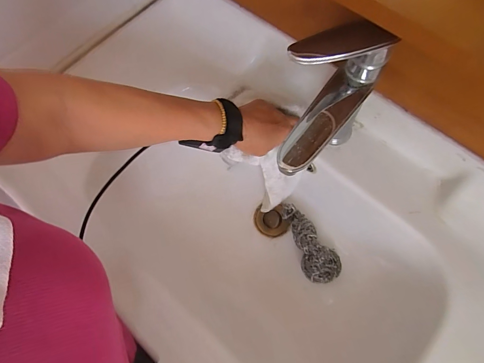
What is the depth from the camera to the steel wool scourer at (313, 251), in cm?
52.2
